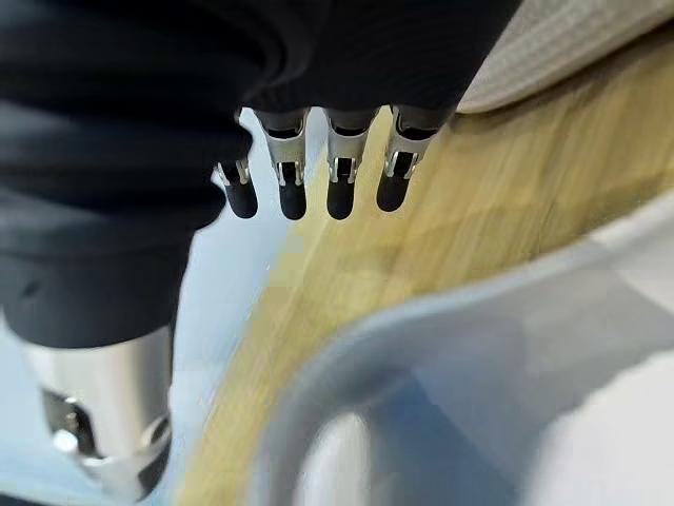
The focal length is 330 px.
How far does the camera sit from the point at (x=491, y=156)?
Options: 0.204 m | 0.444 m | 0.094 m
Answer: 0.204 m
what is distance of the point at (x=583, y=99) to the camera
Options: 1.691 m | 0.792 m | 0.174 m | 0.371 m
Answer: 0.174 m
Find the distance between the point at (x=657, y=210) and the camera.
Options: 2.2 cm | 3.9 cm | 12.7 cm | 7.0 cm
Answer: 12.7 cm
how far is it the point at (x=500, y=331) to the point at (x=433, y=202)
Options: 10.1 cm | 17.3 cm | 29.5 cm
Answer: 10.1 cm
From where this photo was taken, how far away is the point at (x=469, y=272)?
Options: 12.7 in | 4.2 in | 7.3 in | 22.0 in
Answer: 7.3 in
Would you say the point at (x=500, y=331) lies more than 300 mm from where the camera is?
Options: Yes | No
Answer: No
